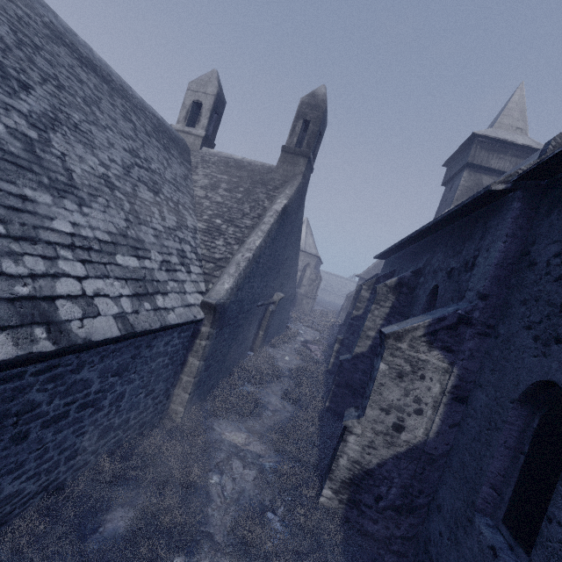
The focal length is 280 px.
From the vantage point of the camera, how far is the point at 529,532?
10.8 ft

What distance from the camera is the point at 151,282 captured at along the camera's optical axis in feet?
17.7

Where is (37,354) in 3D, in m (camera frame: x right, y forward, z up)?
(-2.52, 2.91, -0.76)

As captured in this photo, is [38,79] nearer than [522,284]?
No

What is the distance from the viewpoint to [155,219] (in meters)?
6.87

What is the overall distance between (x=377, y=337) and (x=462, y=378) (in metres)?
4.43

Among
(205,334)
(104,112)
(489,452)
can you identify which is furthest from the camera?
(104,112)

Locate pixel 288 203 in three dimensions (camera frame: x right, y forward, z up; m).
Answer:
(0.29, 10.99, 3.04)

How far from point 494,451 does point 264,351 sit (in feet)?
35.1

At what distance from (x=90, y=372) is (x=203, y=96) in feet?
48.1

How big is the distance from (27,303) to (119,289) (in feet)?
4.76

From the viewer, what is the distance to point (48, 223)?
152 inches

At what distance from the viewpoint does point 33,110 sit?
187 inches

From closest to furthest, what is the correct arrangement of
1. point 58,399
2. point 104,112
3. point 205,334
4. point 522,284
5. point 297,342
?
point 58,399, point 522,284, point 205,334, point 104,112, point 297,342

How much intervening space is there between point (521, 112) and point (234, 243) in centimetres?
2014

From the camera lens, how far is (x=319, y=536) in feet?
16.3

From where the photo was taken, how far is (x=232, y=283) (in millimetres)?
7375

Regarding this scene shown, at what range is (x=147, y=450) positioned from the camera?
545 centimetres

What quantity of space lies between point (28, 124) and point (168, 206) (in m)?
3.59

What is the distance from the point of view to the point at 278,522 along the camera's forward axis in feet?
16.8

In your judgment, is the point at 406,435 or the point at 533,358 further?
the point at 406,435

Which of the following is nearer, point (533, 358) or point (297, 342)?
point (533, 358)

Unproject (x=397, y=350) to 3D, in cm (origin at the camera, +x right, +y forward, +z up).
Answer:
(219, 528, -131)
